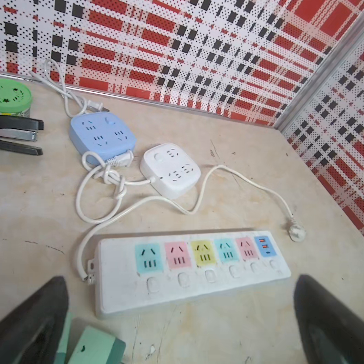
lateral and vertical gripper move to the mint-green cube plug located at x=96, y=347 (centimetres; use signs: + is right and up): (-7.9, -16.2)
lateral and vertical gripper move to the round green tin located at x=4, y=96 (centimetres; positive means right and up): (-26.1, 0.8)
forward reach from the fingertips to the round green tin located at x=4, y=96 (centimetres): 29.2
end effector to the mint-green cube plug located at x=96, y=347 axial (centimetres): 6.2
